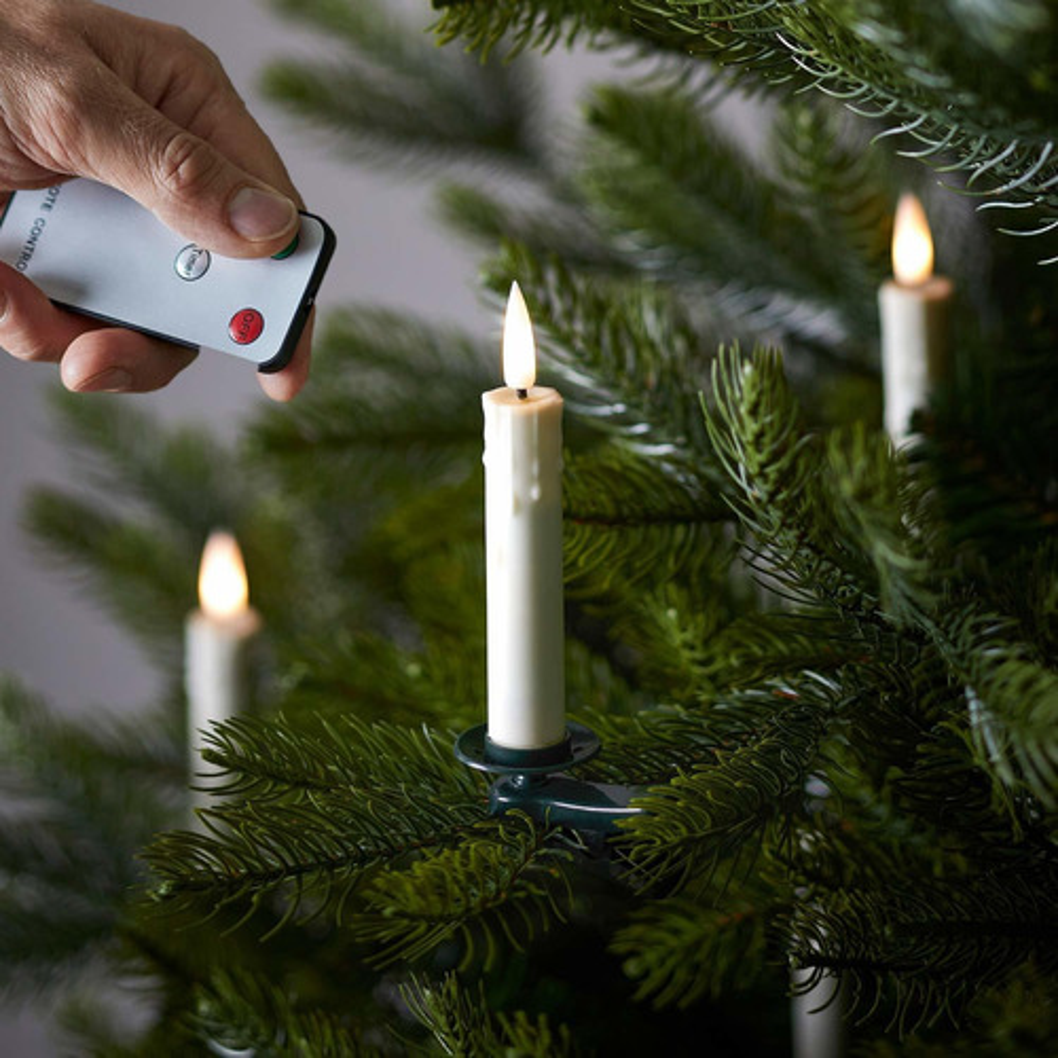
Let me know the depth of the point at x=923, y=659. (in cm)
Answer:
approximately 42.8 cm
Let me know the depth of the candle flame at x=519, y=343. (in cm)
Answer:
approximately 42.7 cm
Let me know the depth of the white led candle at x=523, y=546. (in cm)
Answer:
approximately 41.5 cm
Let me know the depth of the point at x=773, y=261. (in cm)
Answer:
approximately 63.2 cm
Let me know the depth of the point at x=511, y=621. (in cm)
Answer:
approximately 41.9 cm
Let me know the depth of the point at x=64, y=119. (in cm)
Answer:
approximately 55.9 cm
